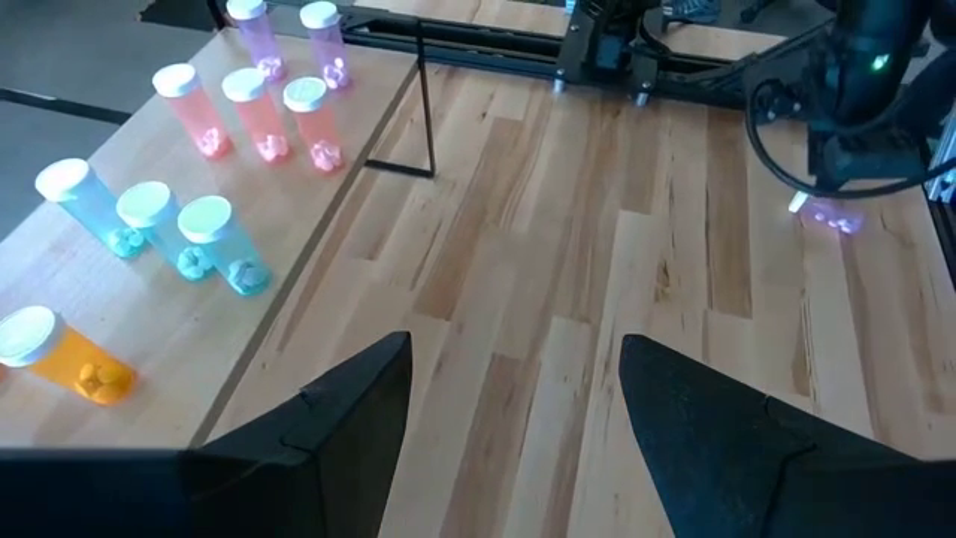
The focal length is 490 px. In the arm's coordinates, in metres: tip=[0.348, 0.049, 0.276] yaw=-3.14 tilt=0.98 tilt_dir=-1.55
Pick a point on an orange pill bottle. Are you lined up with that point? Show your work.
Orange pill bottle: pixel (45, 348)
Going straight down, the gripper lands: below the picture
Error right in the picture ~ -0.201 m
Error up in the picture ~ 0.045 m
Picture right, in the arm's axes = (cos(yaw), sin(yaw)) = (cos(-3.14), sin(-3.14)) = (-1.000, -0.002)
Picture up, in the arm's axes = (-sin(yaw), cos(yaw)) = (0.002, -1.000)
Move = error right * picture right + error up * picture up = -0.201 * (-1.000, -0.002) + 0.045 * (0.002, -1.000) = (0.201, -0.045) m
Goal = tip + move = (0.348, 0.049) + (0.201, -0.045) = (0.549, 0.004) m
Distance to move = sqrt(0.201**2 + (-0.045)**2) = 0.206 m
Lined up (within 0.02 m)? 0.206 >= 0.02, so no
